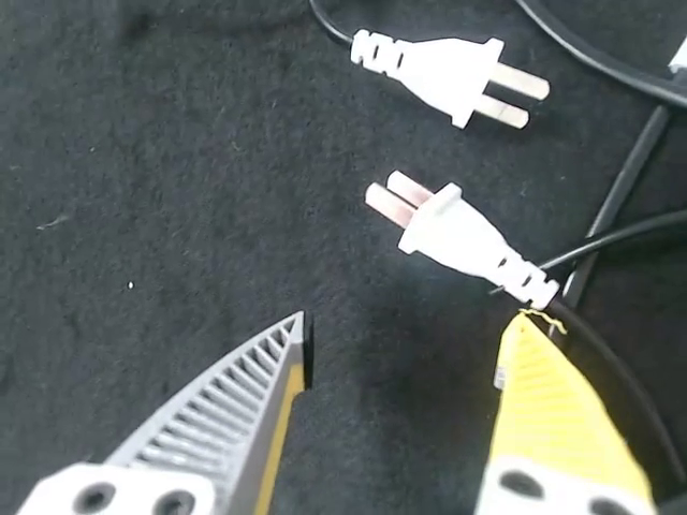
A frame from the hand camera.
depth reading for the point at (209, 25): 184mm.
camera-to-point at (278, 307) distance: 157mm.
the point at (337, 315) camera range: 150mm.
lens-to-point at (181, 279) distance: 170mm.
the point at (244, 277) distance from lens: 163mm.
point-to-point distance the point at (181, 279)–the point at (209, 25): 96mm.
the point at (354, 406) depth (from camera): 144mm.
